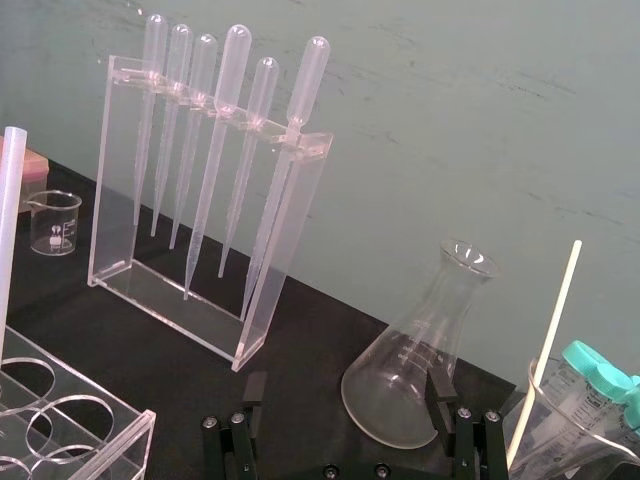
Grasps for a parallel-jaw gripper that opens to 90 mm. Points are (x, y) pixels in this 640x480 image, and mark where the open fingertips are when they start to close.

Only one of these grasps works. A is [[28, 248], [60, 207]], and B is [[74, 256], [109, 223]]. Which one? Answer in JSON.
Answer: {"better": "A", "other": "slips"}

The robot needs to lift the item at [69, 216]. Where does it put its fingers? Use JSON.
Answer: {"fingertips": [[11, 227], [92, 229]]}

